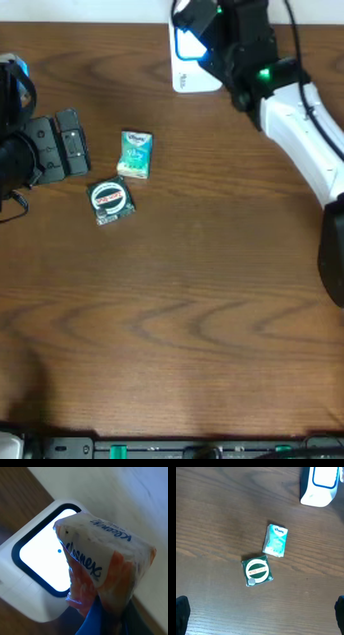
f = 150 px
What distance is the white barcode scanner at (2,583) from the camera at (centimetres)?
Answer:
15.9 cm
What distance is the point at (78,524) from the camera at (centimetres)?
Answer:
8.1 cm
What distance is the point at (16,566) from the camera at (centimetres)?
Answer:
15.2 cm
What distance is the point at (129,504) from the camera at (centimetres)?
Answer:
18.8 cm
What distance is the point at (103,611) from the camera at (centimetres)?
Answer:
7.5 cm
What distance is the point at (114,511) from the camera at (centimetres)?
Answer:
20.8 cm
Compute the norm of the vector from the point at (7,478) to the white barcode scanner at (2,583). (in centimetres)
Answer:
16.4 cm
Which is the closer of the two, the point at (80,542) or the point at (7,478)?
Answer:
the point at (80,542)
